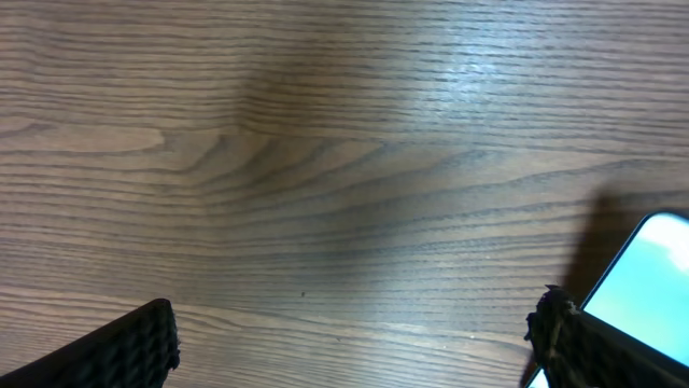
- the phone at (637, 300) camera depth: 206 mm
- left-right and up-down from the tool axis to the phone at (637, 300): right: 175 mm and down: 75 mm
